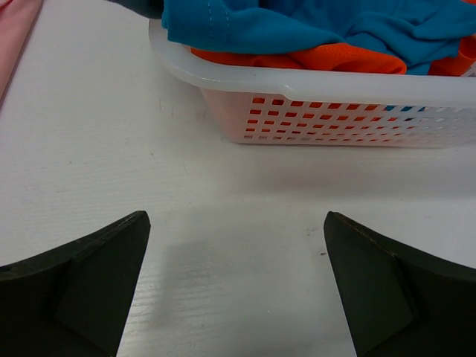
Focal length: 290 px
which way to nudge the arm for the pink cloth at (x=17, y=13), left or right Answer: left
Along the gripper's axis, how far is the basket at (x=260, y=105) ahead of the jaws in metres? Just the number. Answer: 0.055
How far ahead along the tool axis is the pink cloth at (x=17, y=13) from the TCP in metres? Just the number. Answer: 0.214
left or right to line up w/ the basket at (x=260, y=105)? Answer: right
